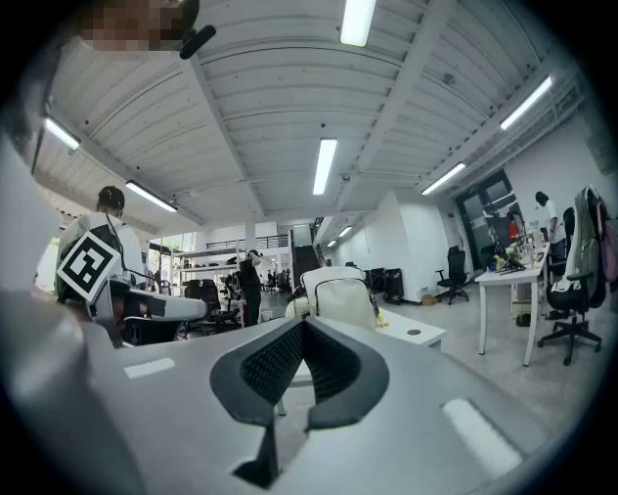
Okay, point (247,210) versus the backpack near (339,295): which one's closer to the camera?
backpack near (339,295)
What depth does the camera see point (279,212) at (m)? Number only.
3.76
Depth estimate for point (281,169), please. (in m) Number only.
2.34
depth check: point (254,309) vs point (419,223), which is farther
point (419,223)
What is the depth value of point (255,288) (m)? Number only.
2.38
